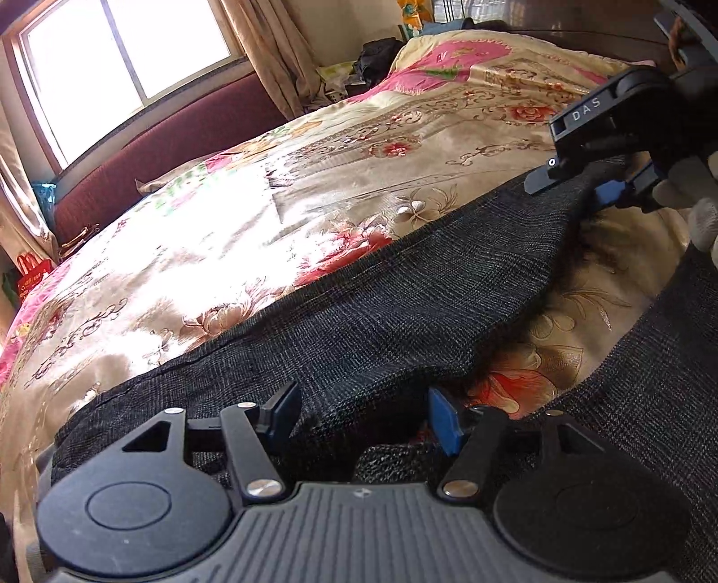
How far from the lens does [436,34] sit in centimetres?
92.9

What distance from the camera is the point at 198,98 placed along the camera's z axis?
5.138 feet

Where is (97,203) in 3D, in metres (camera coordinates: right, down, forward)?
(-1.555, -0.631, 1.448)

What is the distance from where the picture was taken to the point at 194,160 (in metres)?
1.56

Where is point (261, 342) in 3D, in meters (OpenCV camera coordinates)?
(-0.070, 0.023, 0.228)

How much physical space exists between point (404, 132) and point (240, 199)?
302 millimetres

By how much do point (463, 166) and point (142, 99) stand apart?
2190 mm

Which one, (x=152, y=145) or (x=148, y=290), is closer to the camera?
(x=148, y=290)

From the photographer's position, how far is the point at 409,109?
592 millimetres

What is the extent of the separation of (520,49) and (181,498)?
95.8 cm

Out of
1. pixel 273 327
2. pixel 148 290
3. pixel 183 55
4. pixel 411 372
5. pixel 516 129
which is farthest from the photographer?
pixel 183 55

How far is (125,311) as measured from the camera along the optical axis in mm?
347

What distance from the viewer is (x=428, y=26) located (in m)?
1.01

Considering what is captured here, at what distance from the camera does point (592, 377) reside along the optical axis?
141 millimetres

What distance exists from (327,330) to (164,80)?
2.32m

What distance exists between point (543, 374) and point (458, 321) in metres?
0.06

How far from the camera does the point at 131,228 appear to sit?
69.5 cm

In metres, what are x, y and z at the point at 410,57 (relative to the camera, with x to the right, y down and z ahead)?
(0.190, -0.974, 1.006)

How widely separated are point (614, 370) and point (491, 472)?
0.12 m

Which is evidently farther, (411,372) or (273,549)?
(411,372)

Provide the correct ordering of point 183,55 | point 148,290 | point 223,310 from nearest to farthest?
point 223,310 → point 148,290 → point 183,55

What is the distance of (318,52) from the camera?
1645mm

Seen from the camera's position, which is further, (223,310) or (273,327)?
(223,310)
